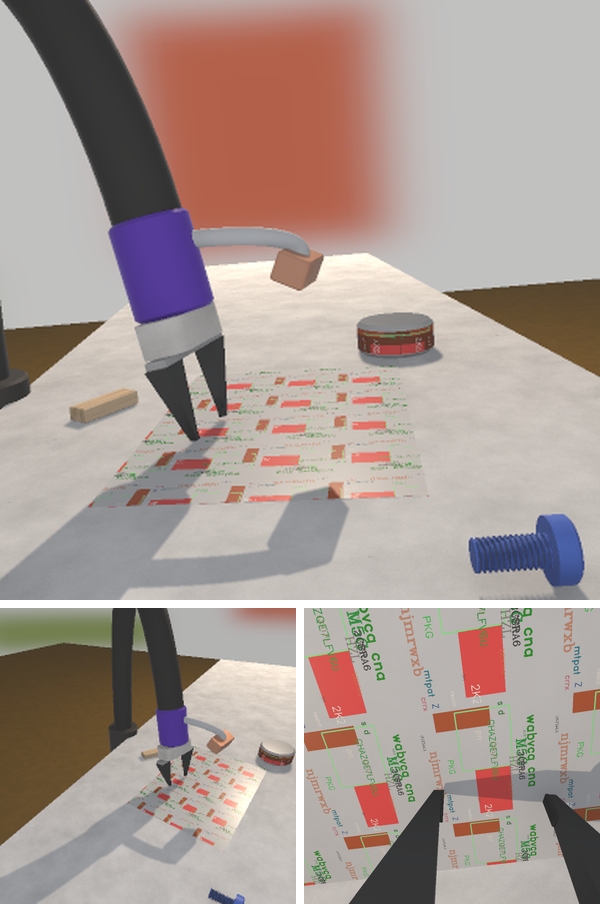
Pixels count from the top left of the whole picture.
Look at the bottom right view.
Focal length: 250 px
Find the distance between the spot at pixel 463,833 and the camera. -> About 14.3 centimetres.
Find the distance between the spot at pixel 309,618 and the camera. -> About 9.9 centimetres.
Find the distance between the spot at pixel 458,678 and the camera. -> About 10.9 centimetres.
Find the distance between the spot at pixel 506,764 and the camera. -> About 12.6 centimetres.
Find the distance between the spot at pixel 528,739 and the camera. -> About 12.1 centimetres.
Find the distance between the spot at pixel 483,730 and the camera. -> About 11.9 centimetres.
